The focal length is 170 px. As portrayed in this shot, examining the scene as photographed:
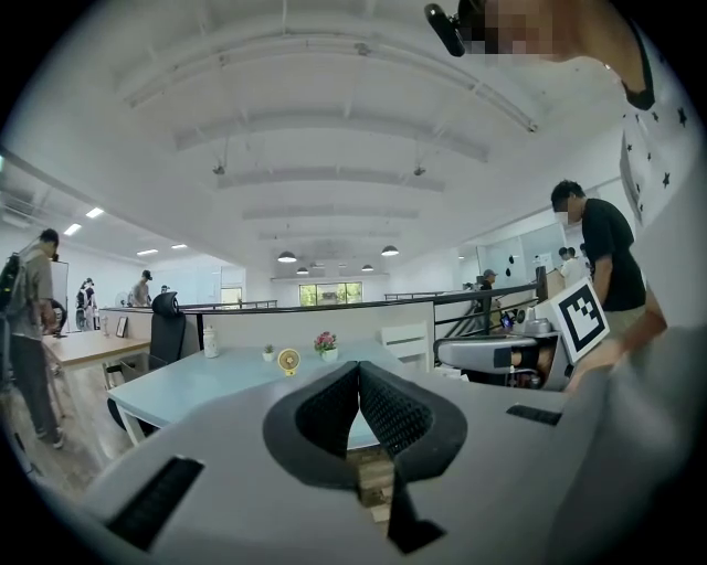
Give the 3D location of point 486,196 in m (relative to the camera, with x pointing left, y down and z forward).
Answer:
(-2.993, -1.874, 2.924)

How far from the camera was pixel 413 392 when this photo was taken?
62 mm

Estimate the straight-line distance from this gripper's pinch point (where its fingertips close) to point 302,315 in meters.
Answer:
1.05

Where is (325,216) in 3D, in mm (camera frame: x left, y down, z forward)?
(851, -1903, 4782)

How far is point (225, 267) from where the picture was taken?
466.8 cm

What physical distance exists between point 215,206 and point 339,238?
13.010 feet

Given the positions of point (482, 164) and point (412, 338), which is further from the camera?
point (482, 164)

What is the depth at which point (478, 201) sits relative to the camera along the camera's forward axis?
3.14 m

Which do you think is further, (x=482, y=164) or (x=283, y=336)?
(x=482, y=164)

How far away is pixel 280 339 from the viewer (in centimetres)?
103.1

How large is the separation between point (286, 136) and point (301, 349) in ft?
10.40

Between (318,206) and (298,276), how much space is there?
2948 mm

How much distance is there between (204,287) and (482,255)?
8506mm

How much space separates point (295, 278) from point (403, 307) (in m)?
5.76

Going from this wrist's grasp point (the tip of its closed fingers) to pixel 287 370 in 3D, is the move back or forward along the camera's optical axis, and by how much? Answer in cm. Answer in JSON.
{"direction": "forward", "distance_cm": 41.9}

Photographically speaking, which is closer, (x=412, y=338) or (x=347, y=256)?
(x=412, y=338)

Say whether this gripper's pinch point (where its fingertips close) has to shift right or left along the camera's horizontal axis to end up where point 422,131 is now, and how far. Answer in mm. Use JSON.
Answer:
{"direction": "right", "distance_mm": 1143}

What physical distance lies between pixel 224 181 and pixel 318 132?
2317 millimetres

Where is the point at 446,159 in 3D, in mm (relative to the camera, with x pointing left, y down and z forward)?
(-1913, -2481, 2708)

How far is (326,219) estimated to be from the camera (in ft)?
16.19

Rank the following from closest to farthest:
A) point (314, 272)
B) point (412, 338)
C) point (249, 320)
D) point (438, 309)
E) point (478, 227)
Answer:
point (249, 320) < point (412, 338) < point (438, 309) < point (478, 227) < point (314, 272)

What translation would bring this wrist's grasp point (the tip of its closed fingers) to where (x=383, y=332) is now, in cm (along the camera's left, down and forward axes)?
(-20.0, 31.2, 99.4)

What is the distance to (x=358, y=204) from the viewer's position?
4531 millimetres

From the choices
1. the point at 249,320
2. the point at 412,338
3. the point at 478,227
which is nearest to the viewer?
the point at 249,320

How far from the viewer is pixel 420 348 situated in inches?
44.36

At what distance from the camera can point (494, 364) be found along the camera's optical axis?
11.9 cm

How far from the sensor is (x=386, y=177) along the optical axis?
137.75 inches
